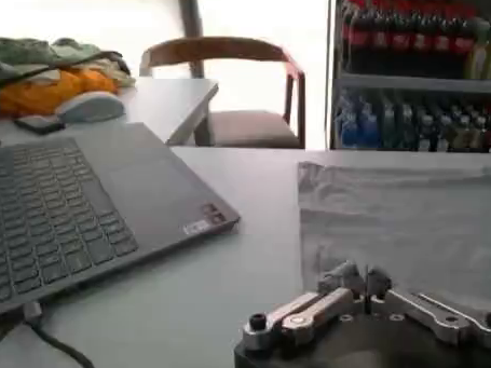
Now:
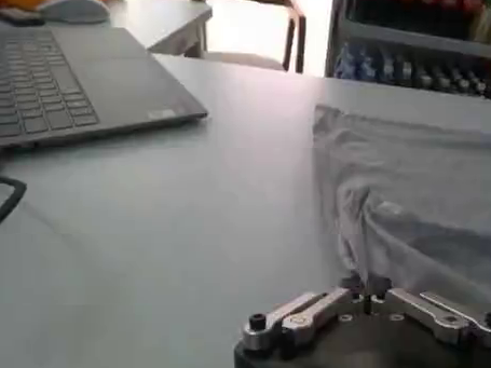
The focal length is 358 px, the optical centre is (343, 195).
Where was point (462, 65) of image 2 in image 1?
[461, 100]
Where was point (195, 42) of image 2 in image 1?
[203, 118]
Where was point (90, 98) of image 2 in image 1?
[124, 218]
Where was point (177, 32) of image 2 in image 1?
[189, 117]
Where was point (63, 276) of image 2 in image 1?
out of view
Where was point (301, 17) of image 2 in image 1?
[300, 73]
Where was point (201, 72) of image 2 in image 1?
[222, 164]
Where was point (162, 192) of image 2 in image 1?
[212, 324]
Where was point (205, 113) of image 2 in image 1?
[238, 218]
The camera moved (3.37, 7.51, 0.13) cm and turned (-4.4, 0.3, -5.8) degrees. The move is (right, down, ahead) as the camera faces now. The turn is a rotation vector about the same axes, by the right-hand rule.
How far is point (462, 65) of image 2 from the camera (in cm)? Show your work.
In image 1: (461, 100)
Lens distortion: small
Without the rotation = (461, 100) rotated by (4.4, -0.3, 5.8) degrees = (472, 83)
Disparity in y = 83 − 65 = 18 px
Pixels from centre = 83 − 195 = -112 px
Depth = (focal length × move down − pixels from centre × move ahead) / disparity = (358 × 7.51 − (-112) × 0.13) / 18 = (2688.58 − (-14.56)) / 18 = 2703.14 / 18 = 150.2 cm
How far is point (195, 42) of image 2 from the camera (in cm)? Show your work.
In image 1: (203, 118)
Lens distortion: small
Without the rotation = (203, 118) rotated by (4.4, -0.3, 5.8) degrees = (208, 74)
Disparity in y = 74 − 42 = 32 px
Pixels from centre = 74 − 195 = -121 px
Depth = (focal length × move down − pixels from centre × move ahead) / disparity = (358 × 7.51 − (-121) × 0.13) / 32 = (2688.58 − (-15.73)) / 32 = 2704.31 / 32 = 84.5 cm
